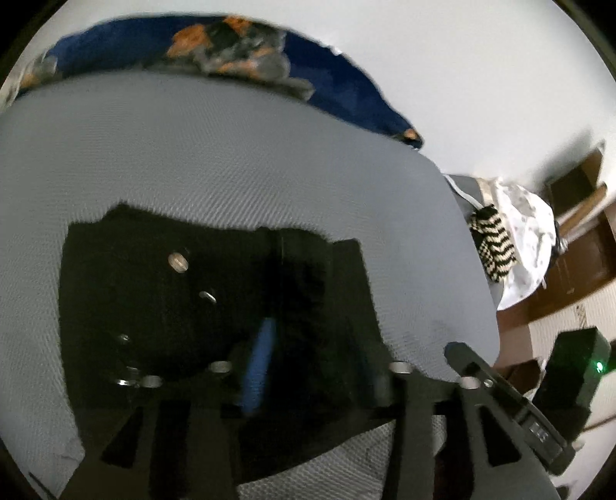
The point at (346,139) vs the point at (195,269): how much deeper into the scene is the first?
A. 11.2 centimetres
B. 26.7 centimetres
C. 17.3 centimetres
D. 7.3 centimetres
B.
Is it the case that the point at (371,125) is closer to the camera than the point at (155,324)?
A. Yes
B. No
B.
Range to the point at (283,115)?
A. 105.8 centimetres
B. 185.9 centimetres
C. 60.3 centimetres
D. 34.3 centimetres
D.
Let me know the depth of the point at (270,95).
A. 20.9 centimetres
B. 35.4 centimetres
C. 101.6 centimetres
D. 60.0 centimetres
B.
